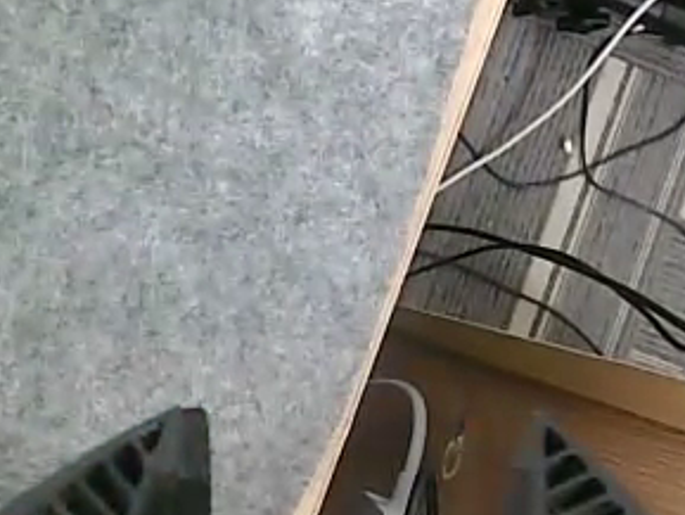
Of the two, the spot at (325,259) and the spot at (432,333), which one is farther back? Comparing how far the spot at (325,259) and the spot at (432,333) are from the camera, the farther is the spot at (432,333).
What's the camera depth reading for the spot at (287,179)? The spot at (287,179) lies at roughly 24.3 cm from the camera.
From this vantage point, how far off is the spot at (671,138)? Along the camera's viewing axis, the spot at (671,138) is 104.1 cm out.
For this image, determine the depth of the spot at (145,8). The depth of the spot at (145,8) is 24.5 cm.
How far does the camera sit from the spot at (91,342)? Looking through the camera, the spot at (91,342) is about 23.4 cm away.
